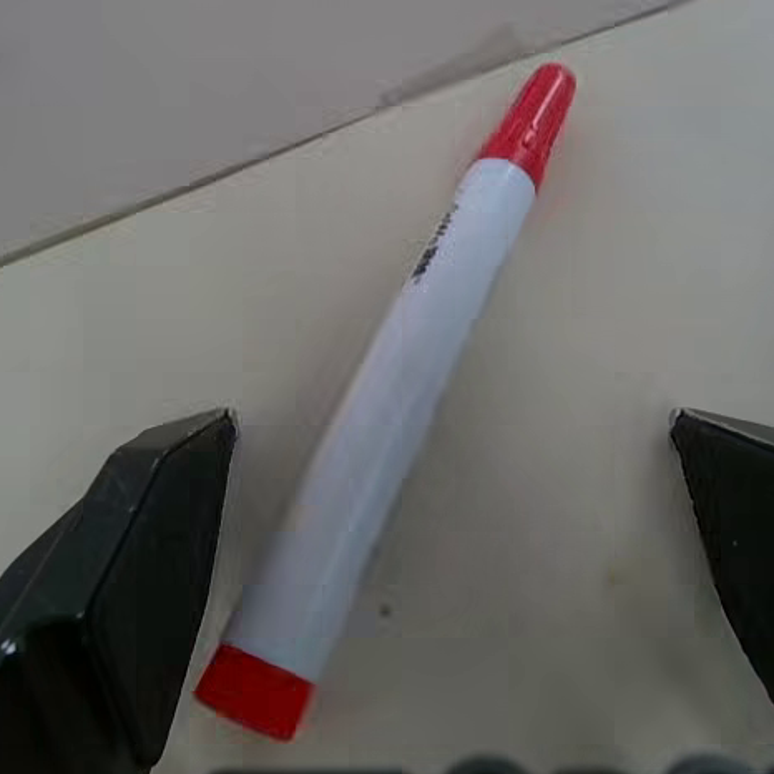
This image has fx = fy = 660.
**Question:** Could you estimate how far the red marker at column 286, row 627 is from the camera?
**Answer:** approximately 8.4 centimetres

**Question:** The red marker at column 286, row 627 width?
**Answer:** approximately 1.3 centimetres

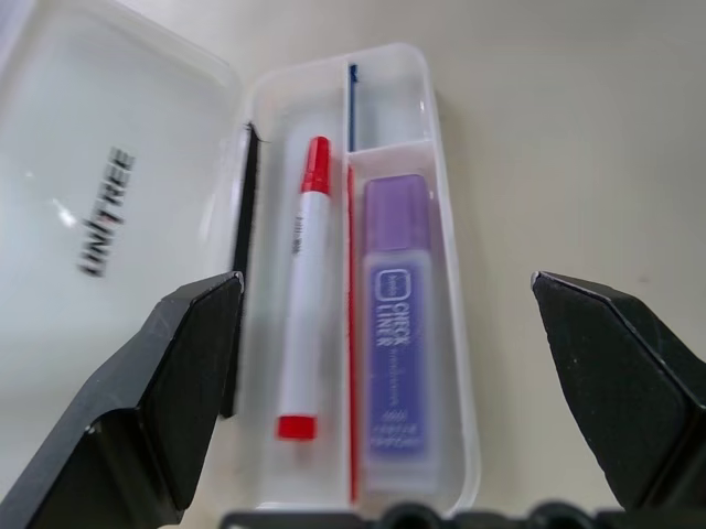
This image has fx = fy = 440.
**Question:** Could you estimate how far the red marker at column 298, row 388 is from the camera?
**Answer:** approximately 15.0 centimetres

